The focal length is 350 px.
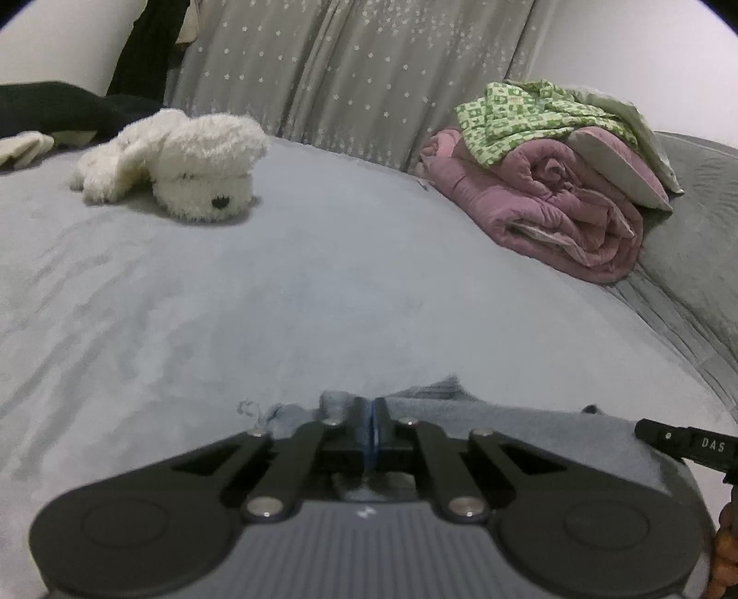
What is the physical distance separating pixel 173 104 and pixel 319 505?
250.2 cm

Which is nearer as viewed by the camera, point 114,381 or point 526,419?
point 114,381

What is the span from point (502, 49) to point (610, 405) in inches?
93.23

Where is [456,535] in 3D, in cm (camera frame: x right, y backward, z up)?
(1.7, -5.3, -3.9)

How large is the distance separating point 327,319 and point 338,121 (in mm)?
2061

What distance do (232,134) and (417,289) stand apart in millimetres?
247

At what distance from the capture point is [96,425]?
111 millimetres

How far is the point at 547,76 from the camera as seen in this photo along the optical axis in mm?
1571

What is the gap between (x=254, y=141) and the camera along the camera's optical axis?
0.32m

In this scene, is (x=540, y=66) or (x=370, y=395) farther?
(x=540, y=66)

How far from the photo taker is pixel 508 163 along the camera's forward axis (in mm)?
684

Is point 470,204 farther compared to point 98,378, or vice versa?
point 470,204

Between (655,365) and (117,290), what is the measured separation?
704 mm

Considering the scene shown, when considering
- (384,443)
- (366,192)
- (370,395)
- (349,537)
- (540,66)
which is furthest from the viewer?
(540,66)

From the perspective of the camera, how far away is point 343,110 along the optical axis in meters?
1.83

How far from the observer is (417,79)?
5.685 ft

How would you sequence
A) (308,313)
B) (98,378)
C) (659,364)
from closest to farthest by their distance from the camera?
(98,378)
(308,313)
(659,364)

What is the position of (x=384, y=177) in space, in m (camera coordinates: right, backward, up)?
(0.055, -0.944, 0.426)

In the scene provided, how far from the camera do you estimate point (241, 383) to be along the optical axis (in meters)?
0.17

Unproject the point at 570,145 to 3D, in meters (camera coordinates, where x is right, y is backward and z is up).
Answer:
(0.492, -0.640, 0.426)

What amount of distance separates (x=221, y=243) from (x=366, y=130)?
199.4 centimetres

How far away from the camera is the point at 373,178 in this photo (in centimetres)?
85.8

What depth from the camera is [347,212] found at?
19.16 inches
